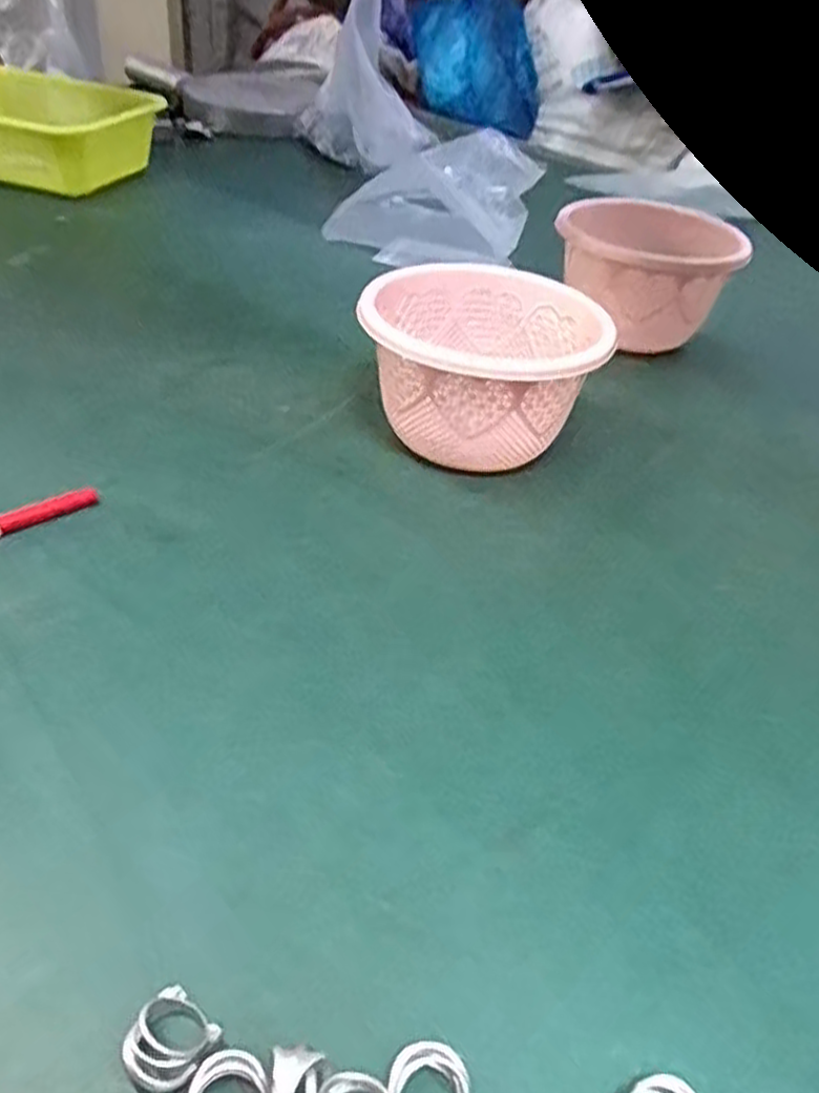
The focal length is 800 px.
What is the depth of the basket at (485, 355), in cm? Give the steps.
Endpoints: (358, 324), (614, 324)
Real size ≈ 16.3 cm
Apparent size = 614 − 358 = 256 px
Depth = focal length × real size ÷ apparent size = 800 × 16.3 ÷ 256 = 50.9 cm
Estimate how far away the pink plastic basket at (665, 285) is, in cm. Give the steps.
Endpoints: (563, 260), (750, 260)
Real size ≈ 15.2 cm
Apparent size = 750 − 563 = 187 px
Depth = focal length × real size ÷ apparent size = 800 × 15.2 ÷ 187 = 65.0 cm
